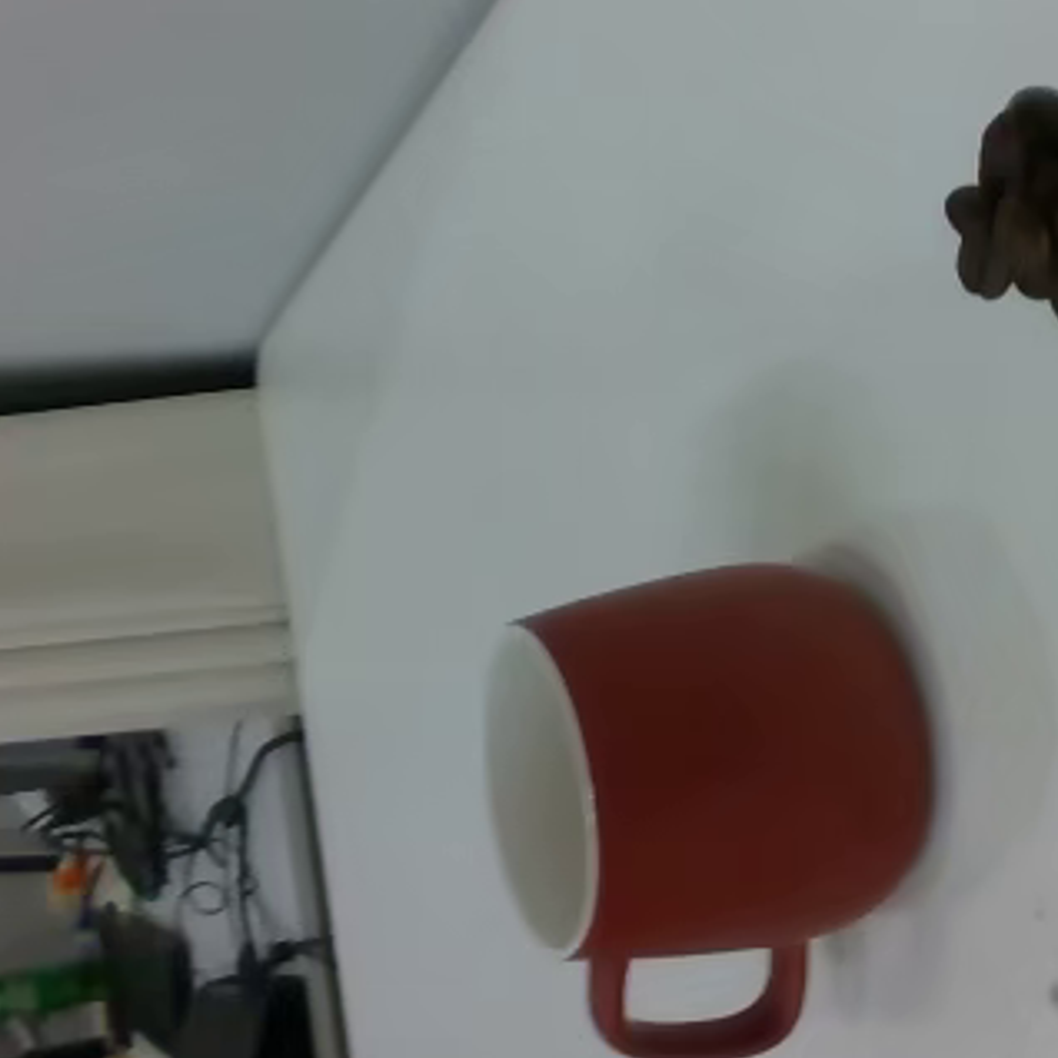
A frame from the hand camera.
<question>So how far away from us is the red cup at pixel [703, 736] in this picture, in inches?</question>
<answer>17.5 in</answer>
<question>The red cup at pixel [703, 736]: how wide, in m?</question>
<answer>0.107 m</answer>
